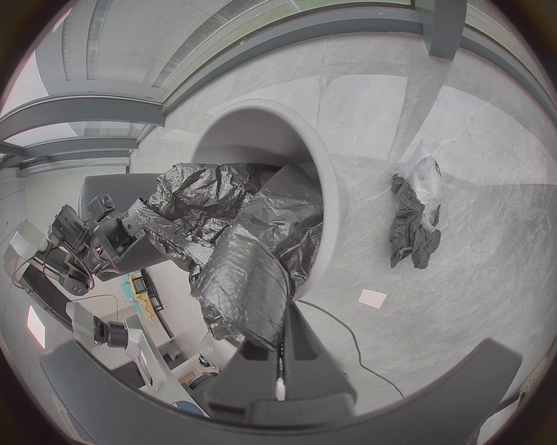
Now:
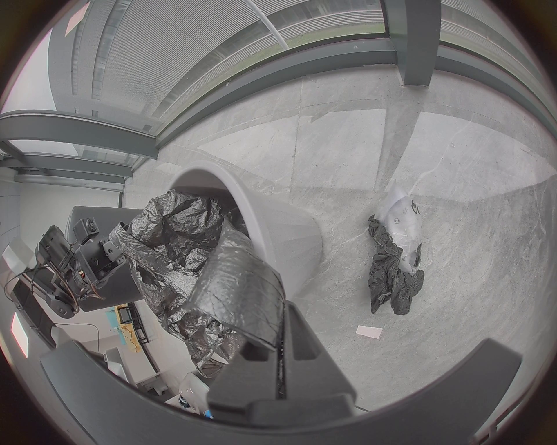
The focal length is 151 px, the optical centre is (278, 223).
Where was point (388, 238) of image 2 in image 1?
[411, 194]
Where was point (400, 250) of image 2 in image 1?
[423, 206]
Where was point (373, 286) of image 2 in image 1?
[395, 240]
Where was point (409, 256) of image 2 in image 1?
[430, 214]
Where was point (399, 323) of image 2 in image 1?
[412, 282]
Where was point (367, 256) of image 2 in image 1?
[388, 214]
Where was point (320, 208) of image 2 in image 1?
[344, 165]
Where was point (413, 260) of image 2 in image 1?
[433, 219]
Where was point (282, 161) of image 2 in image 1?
[305, 118]
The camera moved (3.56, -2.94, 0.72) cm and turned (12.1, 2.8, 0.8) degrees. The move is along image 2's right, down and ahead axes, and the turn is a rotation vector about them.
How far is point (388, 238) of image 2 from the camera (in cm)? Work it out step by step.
Match in image 1: (411, 194)
Lens distortion: too large to triangulate
Depth by eye ≈ 19.2 cm
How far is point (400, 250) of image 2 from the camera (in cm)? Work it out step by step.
Match in image 1: (423, 206)
Lens distortion: too large to triangulate
Depth by eye ≈ 17.9 cm
